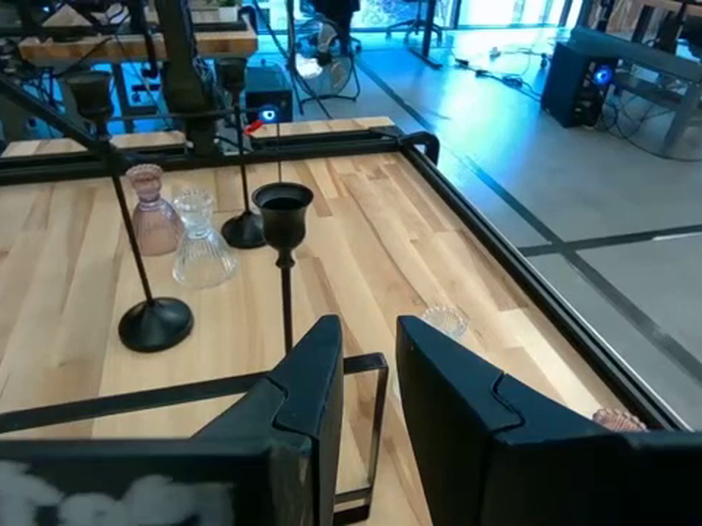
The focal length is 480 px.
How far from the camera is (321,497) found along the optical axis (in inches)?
2.45

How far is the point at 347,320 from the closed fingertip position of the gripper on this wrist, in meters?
0.434

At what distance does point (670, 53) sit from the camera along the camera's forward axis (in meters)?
3.232

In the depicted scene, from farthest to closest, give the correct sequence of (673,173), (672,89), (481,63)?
(481,63), (672,89), (673,173)

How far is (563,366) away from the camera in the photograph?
50.3cm

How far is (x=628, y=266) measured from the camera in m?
2.211

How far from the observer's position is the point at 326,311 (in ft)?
1.805

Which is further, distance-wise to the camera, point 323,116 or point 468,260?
point 323,116

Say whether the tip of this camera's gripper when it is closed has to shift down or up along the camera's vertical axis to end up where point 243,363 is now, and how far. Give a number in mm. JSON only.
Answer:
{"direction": "down", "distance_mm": 70}

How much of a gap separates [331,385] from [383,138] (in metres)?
0.910

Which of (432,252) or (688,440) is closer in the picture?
(688,440)

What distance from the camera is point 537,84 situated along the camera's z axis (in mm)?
4267

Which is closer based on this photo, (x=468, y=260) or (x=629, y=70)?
(x=468, y=260)

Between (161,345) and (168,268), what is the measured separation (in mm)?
127

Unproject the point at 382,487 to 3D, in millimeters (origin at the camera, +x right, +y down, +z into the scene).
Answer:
(25, 182, 387)

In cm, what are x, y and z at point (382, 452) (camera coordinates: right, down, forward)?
(2.7, 16.3, 41.2)

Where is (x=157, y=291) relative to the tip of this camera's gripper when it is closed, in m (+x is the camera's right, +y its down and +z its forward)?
(-0.209, 0.011, 0.384)

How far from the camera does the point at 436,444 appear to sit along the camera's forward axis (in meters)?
0.084

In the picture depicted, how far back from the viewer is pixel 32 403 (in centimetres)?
42.8

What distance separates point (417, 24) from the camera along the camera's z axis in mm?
5215

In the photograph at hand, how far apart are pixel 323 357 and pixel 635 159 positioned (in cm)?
366.9

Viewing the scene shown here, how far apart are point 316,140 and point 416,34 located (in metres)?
5.123

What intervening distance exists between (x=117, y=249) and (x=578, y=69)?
3.590 meters

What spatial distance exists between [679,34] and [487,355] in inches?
146.44

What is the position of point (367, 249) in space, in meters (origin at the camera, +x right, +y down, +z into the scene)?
(0.022, -0.019, 0.657)

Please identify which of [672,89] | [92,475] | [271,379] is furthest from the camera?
[672,89]

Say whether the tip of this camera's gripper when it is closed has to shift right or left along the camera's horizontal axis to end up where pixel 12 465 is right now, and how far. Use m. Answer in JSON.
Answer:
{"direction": "left", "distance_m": 0.031}
